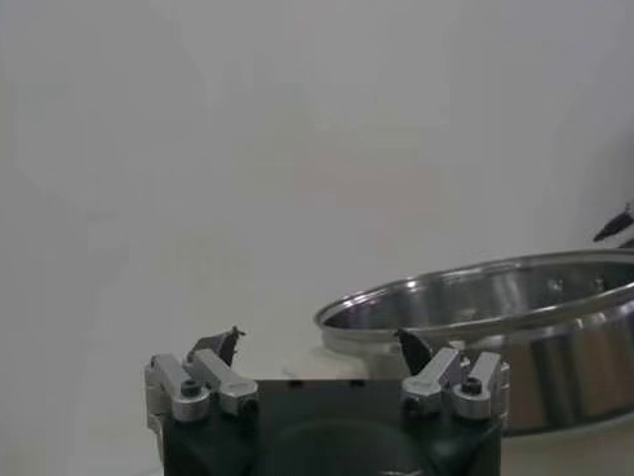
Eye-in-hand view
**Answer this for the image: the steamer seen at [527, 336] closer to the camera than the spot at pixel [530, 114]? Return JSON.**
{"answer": true}

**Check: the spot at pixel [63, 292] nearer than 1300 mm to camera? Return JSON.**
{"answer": true}

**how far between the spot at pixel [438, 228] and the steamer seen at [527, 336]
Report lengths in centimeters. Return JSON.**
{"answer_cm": 59.0}

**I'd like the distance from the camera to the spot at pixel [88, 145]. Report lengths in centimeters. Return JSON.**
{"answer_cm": 60.0}

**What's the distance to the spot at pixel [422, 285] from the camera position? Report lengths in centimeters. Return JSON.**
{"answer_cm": 50.2}

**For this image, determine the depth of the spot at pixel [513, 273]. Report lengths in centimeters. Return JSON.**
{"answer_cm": 49.3}

